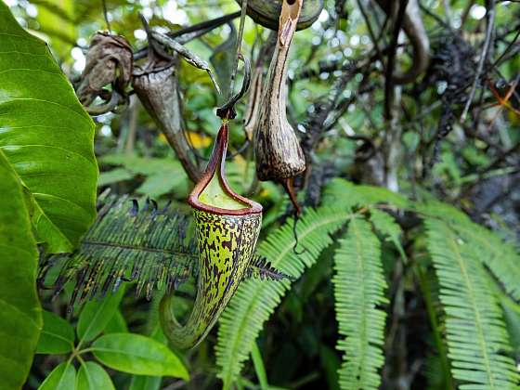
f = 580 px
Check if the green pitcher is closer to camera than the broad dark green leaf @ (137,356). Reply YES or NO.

YES.

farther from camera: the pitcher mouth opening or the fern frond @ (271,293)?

The fern frond.

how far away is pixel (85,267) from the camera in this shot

44.1 cm.

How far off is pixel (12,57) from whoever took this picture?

36.4 cm.

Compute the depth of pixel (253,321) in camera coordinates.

48.9 cm.

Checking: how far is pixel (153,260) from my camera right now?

44.9 cm.

